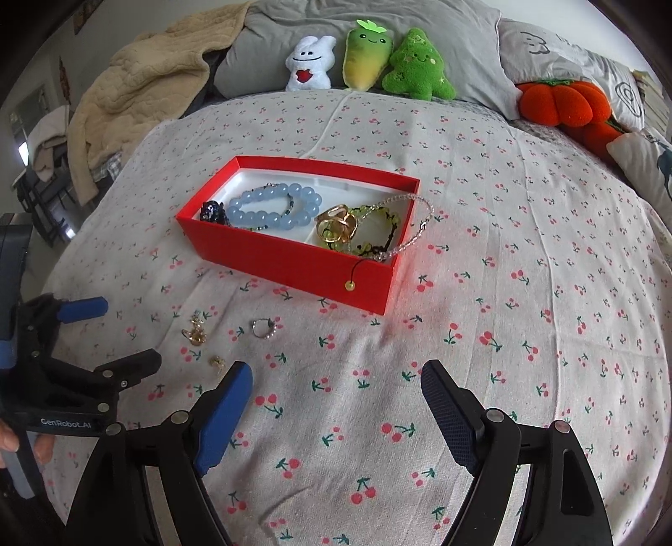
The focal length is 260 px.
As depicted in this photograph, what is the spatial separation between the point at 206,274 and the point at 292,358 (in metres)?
0.116

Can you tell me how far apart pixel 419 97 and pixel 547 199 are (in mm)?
381

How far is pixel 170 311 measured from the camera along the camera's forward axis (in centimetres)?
19.1

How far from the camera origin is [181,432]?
61mm

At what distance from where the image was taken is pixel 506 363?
0.486ft

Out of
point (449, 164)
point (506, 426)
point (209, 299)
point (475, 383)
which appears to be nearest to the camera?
point (506, 426)

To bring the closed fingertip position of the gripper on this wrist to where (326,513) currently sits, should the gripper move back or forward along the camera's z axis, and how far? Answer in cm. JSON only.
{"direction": "back", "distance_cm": 2.5}

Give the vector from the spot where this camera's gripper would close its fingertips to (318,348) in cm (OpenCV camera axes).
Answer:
(-1.4, 0.1, 4.2)

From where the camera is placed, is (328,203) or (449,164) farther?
(449,164)

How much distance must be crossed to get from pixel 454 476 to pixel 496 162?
37.0cm

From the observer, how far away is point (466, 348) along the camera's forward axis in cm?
16.0

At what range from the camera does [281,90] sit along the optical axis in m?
0.591

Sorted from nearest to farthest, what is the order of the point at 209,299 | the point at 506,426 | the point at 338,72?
1. the point at 506,426
2. the point at 209,299
3. the point at 338,72

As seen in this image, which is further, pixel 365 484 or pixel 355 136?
pixel 355 136

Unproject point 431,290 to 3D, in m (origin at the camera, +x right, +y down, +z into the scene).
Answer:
(0.072, -0.002, 0.191)

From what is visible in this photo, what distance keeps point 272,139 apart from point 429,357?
15.16 inches

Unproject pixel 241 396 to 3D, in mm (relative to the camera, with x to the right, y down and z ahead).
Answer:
(-40, 43, 96)

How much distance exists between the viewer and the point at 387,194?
0.643ft

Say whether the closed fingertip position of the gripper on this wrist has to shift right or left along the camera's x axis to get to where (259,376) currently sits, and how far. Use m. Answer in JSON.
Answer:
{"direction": "left", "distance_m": 0.053}

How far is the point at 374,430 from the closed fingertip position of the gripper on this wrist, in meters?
0.049

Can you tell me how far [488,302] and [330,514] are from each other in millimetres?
184

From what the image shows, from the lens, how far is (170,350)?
17.1 cm

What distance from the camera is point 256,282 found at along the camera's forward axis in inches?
8.06

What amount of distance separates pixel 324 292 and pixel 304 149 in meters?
0.249

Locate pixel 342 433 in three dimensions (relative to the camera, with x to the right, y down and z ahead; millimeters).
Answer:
(3, 83, 137)

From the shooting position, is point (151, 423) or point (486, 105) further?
point (486, 105)

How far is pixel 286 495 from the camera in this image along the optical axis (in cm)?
11.2
